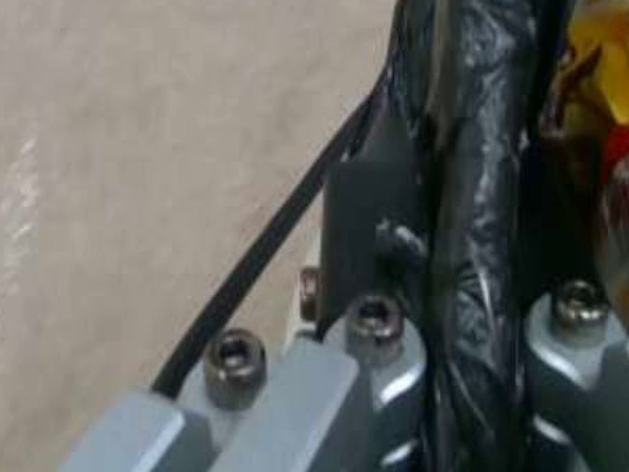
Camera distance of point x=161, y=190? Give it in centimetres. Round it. 55
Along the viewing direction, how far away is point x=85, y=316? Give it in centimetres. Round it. 52
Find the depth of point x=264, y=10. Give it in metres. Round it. 0.61
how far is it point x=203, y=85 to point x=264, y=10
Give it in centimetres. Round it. 8
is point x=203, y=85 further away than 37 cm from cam yep
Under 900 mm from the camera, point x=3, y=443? yep
